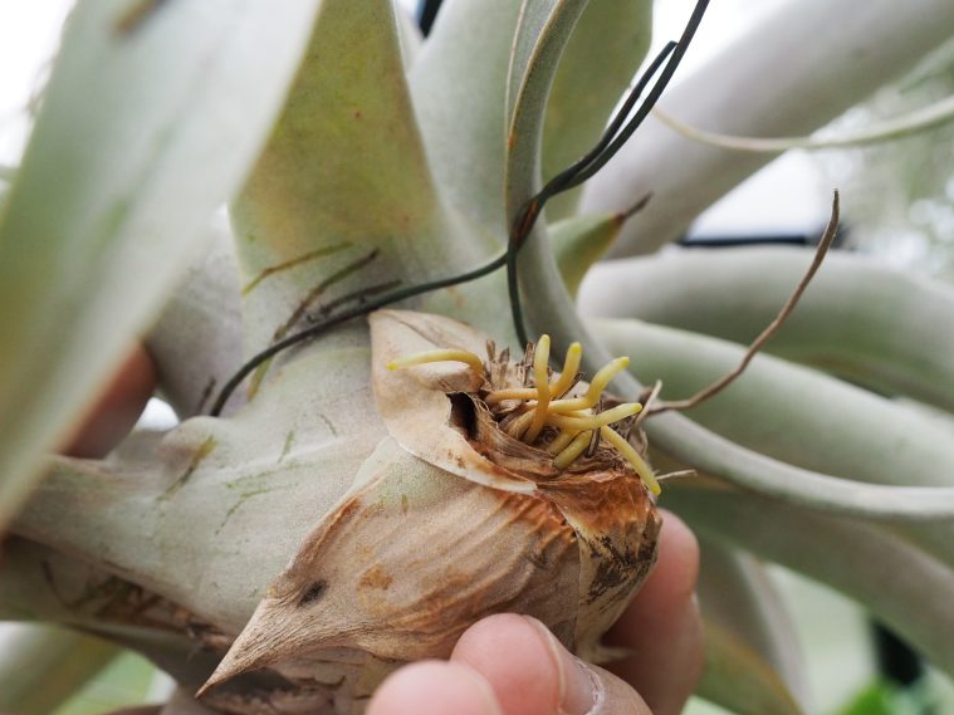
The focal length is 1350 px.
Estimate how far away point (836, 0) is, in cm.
20.2
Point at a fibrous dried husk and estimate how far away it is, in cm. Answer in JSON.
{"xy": [446, 532], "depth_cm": 13.6}
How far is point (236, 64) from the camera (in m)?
0.10
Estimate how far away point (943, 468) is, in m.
0.19
